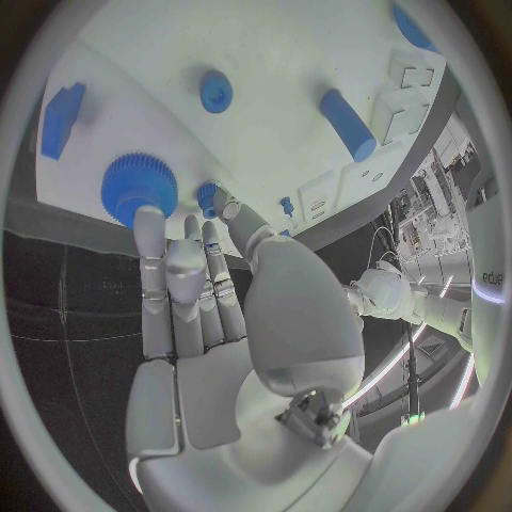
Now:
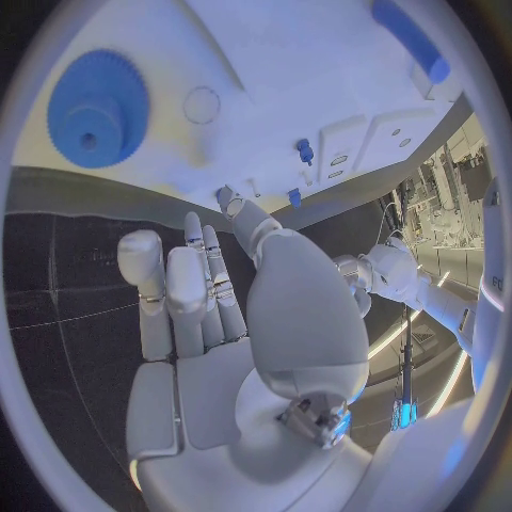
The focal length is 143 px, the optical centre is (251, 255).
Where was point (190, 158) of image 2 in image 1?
[201, 218]
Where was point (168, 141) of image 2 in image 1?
[186, 208]
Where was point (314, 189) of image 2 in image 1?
[301, 228]
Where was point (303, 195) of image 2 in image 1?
[292, 234]
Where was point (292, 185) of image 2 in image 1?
[282, 227]
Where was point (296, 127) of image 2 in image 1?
[278, 191]
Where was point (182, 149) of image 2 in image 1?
[196, 213]
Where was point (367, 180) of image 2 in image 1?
[351, 212]
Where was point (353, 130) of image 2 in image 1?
[325, 183]
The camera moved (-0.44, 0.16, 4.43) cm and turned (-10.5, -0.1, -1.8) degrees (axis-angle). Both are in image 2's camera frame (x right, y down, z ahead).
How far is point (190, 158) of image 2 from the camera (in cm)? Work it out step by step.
Match in image 1: (201, 218)
Lens distortion: too large to triangulate
Estimated depth ~ 10.5 cm
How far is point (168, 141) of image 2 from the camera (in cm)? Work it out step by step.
Match in image 1: (186, 208)
Lens distortion: too large to triangulate
Estimated depth ~ 8.0 cm
